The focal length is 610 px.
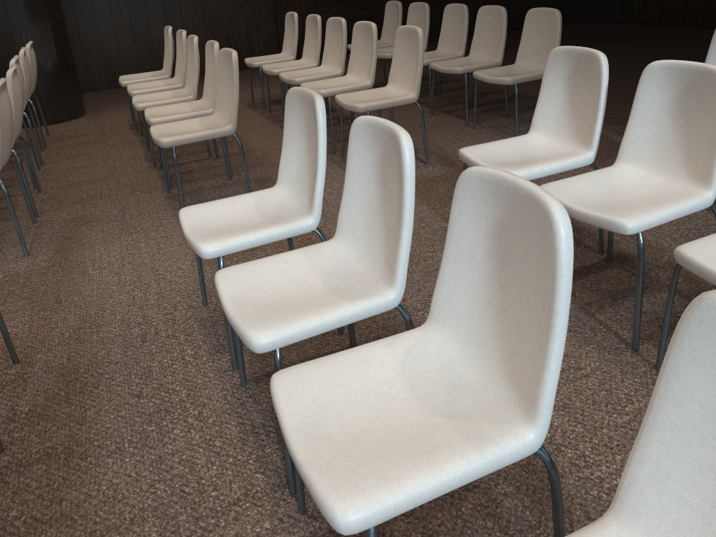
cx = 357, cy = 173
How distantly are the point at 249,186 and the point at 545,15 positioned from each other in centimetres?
255

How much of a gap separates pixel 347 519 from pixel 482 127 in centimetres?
412

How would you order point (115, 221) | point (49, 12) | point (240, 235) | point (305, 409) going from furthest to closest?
point (49, 12) → point (115, 221) → point (240, 235) → point (305, 409)

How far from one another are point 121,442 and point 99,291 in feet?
3.54

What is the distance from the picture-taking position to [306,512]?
62.6 inches

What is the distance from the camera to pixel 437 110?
5542 mm

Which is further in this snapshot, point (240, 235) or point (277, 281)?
point (240, 235)

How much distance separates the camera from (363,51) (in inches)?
187

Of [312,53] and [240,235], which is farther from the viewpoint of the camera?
[312,53]

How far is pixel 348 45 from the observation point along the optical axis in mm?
6706

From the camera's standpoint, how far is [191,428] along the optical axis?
6.29 feet

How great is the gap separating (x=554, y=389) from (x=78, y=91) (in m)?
6.43

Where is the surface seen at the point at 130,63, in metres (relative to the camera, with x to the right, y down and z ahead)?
(-2.99, -1.45, 8.04)

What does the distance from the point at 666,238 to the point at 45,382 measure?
268 cm

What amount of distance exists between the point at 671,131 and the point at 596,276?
0.68m

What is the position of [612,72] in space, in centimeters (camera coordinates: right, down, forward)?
(272, -108, 654)

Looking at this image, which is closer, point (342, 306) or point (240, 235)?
point (342, 306)

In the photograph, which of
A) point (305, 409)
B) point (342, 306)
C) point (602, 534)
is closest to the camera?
point (602, 534)

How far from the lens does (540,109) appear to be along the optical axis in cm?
295

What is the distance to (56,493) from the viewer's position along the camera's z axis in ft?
5.61

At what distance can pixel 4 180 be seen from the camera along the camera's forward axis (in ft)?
15.0

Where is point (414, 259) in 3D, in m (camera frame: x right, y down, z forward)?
(0.26, 0.40, 2.86)

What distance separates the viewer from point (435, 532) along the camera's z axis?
1504 millimetres
